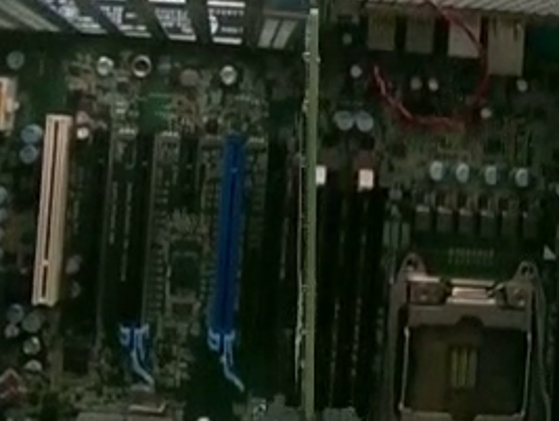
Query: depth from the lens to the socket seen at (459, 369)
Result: around 399 millimetres
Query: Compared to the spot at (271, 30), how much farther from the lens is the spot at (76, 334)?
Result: around 68 millimetres
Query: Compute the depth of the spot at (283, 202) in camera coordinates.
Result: around 390 millimetres
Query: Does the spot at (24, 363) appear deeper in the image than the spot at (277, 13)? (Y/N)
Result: Y
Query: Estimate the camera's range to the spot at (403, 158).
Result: around 393 millimetres
